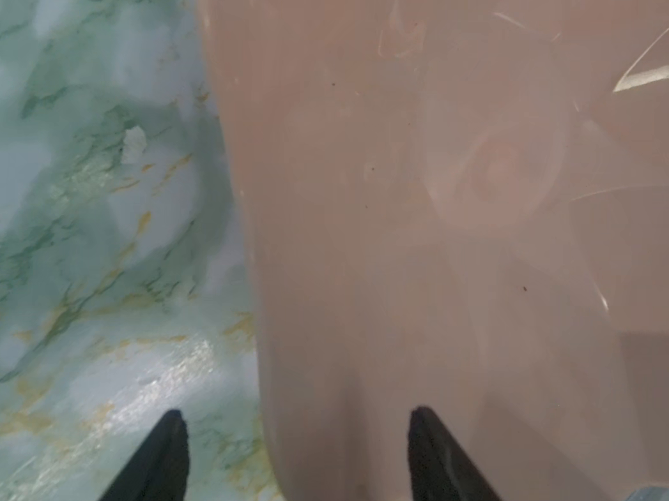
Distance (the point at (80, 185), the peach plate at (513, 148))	152 mm
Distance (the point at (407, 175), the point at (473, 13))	55 mm
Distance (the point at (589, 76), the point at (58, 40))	181 mm
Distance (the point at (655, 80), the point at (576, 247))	65 mm
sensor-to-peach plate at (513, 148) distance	169 mm
